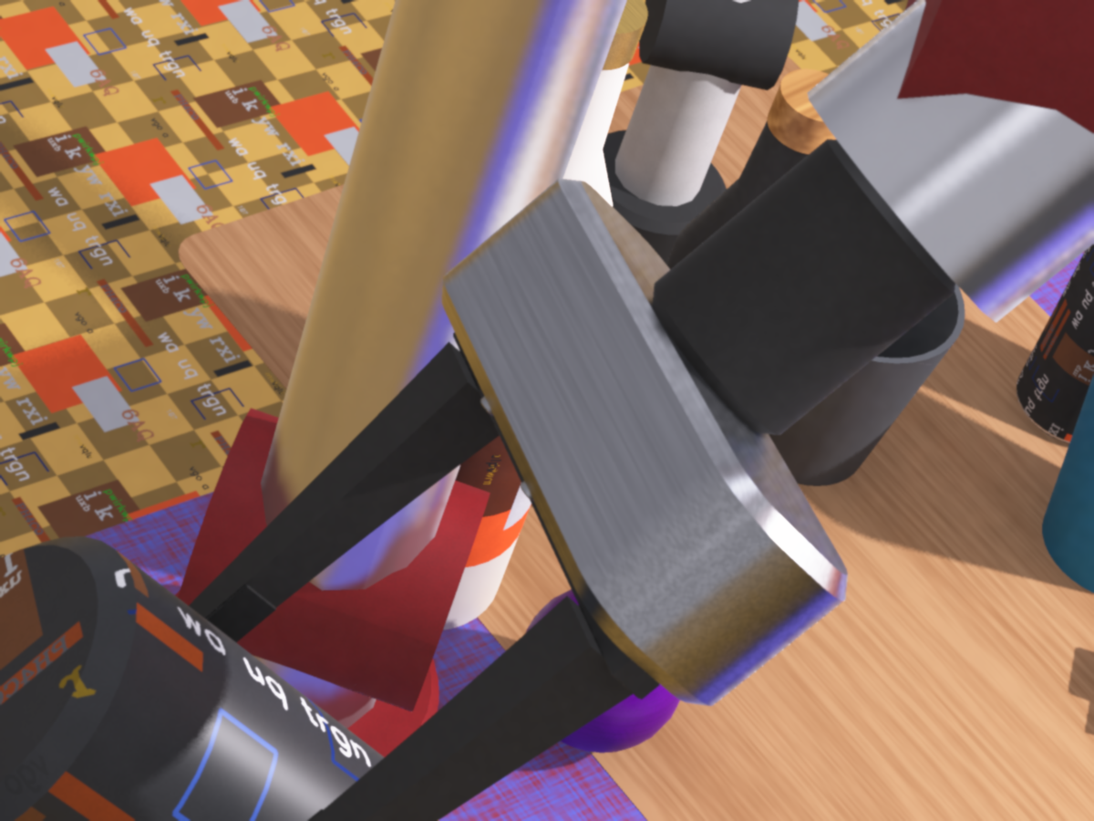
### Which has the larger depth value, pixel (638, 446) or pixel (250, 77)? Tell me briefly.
The more distant is pixel (250, 77).

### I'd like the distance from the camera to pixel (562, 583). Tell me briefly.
The camera is 1.33 metres from pixel (562, 583).

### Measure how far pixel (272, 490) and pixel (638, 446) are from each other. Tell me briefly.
Somewhere around 0.45 metres.

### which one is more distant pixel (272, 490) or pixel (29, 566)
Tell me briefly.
Pixel (272, 490) sits farther back.

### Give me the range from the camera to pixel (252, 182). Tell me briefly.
I'd say 2.37 metres.

